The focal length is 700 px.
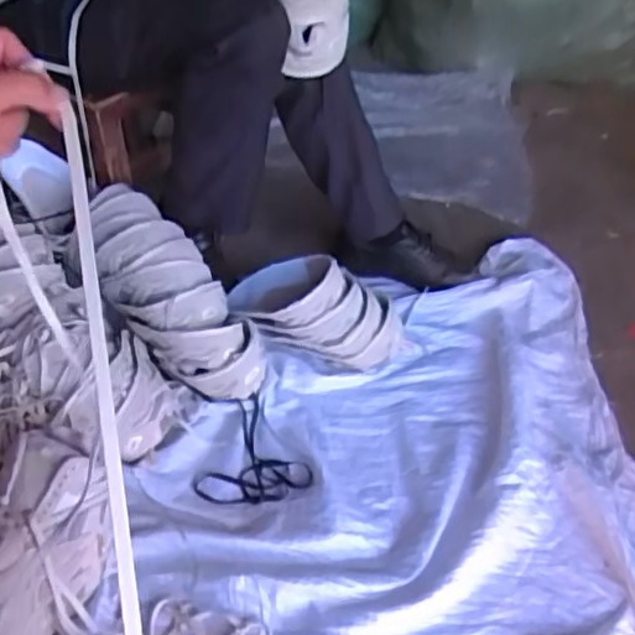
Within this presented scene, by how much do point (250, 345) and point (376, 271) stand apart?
0.314 m

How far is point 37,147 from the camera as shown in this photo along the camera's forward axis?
1.051m

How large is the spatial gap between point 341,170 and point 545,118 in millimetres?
697

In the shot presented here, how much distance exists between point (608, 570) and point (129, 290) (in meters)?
0.752

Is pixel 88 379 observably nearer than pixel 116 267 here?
Yes

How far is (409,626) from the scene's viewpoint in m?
0.845

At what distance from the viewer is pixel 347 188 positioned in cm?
110.6

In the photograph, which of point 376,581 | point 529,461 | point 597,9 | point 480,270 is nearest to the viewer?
point 376,581

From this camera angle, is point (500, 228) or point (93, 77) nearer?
point (93, 77)

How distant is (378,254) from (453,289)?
142 mm

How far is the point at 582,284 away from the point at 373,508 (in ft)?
1.943

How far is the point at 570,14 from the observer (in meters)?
1.409

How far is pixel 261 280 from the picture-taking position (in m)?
1.123

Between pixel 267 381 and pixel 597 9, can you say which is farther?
pixel 597 9

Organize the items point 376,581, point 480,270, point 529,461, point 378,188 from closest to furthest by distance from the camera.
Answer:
point 376,581
point 529,461
point 378,188
point 480,270

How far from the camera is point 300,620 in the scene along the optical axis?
84.7 cm

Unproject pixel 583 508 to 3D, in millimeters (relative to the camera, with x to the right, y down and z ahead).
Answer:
(365, 261, 961)

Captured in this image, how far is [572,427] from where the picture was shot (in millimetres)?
1056

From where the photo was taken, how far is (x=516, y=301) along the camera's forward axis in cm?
119.5

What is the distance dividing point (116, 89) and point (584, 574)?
927 millimetres

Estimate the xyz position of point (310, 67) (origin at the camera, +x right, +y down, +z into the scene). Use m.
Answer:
(-0.010, -0.328, 0.912)

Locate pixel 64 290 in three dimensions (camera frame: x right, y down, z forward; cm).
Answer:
(-36.2, -3.9, 100.2)

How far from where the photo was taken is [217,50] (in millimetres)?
792
